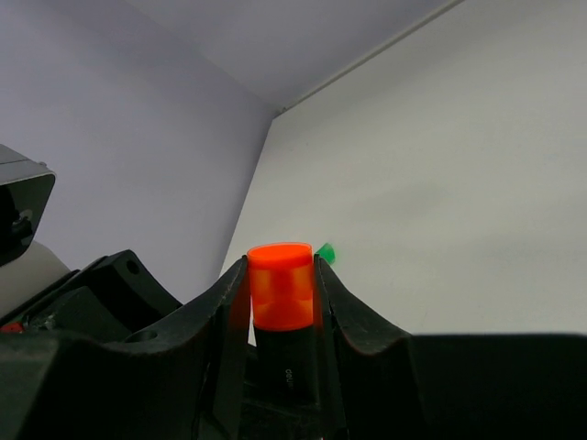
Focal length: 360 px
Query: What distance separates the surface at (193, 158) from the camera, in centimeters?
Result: 76.0cm
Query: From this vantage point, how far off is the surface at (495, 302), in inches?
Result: 11.3in
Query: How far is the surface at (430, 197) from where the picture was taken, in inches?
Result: 15.1in
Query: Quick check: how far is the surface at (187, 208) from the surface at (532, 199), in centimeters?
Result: 60.6cm
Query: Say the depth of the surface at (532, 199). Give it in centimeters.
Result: 29.8cm
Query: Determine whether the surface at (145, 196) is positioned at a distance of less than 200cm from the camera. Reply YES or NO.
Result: YES
